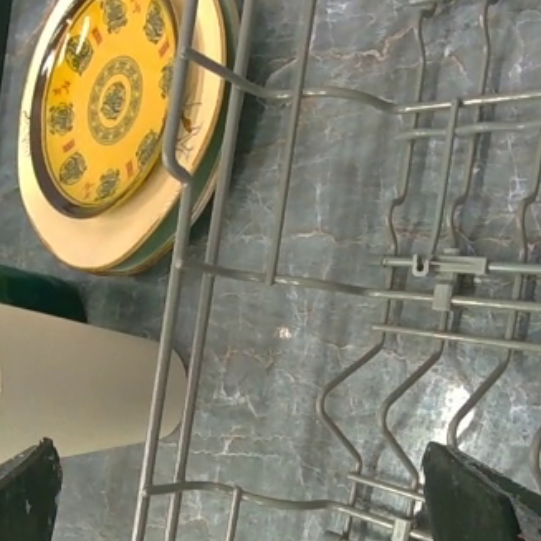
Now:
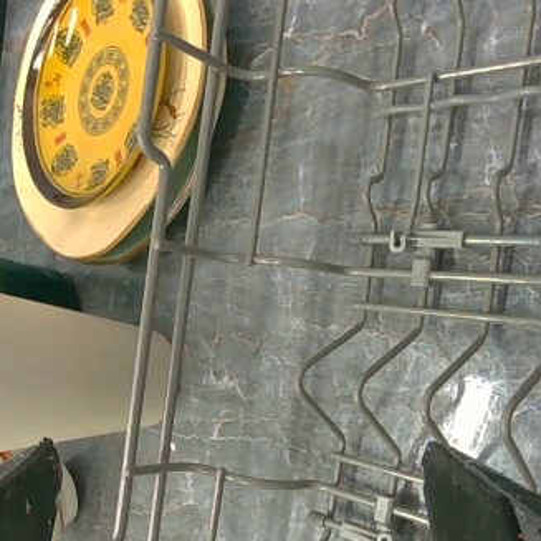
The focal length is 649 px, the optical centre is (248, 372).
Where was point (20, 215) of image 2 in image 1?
[23, 221]
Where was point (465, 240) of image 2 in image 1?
[488, 266]
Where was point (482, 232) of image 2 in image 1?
[504, 258]
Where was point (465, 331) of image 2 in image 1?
[485, 356]
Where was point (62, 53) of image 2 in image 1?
[72, 61]
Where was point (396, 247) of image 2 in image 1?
[418, 271]
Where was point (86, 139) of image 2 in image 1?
[96, 148]
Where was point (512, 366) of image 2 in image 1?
[533, 392]
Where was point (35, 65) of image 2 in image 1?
[44, 71]
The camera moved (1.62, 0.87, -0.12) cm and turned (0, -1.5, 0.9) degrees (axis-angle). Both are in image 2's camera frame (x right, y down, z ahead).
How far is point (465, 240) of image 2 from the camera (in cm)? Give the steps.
Match in image 1: (488, 266)
Lens distortion: small
Corrected for the turn = (488, 266) rotated by (0, 1.5, -0.9) degrees = (506, 261)
Parallax in x = 506 - 465 = 41 px
Pixels from centre = 506 - 248 = 258 px
Depth = (focal length × move right - pixels from centre × move ahead) / parallax = (649 × 1.62 - 258 × (-0.12)) / 41 = (1051.38 - (-30.96)) / 41 = 1082.34 / 41 = 26.4 cm
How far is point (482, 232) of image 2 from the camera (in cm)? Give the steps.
Match in image 1: (504, 258)
Lens distortion: small
Corrected for the turn = (504, 258) rotated by (0, 1.5, -0.9) degrees = (522, 253)
Parallax in x = 522 - 482 = 40 px
Pixels from centre = 522 - 248 = 274 px
Depth = (focal length × move right - pixels from centre × move ahead) / parallax = (649 × 1.62 - 274 × (-0.12)) / 40 = (1051.38 - (-32.88)) / 40 = 1084.26 / 40 = 27.1 cm
